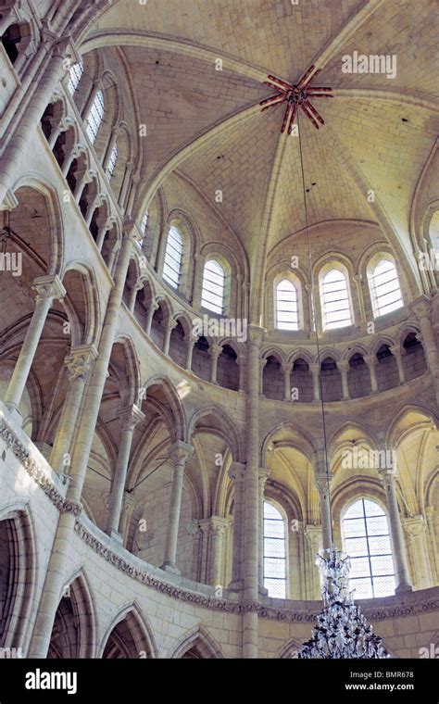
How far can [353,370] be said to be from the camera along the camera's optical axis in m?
21.5

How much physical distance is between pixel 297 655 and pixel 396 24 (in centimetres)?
1682

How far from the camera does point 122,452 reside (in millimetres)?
16719

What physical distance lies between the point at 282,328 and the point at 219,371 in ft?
10.5

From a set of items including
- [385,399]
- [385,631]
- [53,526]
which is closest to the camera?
[53,526]

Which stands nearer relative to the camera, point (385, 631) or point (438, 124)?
point (385, 631)

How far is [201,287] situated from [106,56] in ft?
23.6

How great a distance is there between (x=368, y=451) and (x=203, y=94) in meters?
11.7

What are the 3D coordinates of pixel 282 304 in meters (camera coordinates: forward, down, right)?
(23.81, -1.60, 2.12)

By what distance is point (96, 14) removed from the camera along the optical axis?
1574 centimetres

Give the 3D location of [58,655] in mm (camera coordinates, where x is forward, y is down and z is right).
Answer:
(16250, 6927, -3670)

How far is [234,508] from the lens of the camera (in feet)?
58.9

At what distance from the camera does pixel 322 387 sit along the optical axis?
21.4m

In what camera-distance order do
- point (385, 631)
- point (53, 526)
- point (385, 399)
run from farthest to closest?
point (385, 399)
point (385, 631)
point (53, 526)

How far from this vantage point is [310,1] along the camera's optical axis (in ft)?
65.4

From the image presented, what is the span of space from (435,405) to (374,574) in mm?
4931

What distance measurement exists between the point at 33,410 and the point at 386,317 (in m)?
10.8

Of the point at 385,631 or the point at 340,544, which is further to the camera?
the point at 340,544

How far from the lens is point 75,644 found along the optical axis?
13461 millimetres

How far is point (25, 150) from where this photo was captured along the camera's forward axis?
12.9m

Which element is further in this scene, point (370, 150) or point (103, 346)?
point (370, 150)

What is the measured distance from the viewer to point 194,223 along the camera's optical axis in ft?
76.6

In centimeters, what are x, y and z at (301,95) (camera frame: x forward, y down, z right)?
(2150, -774, 248)
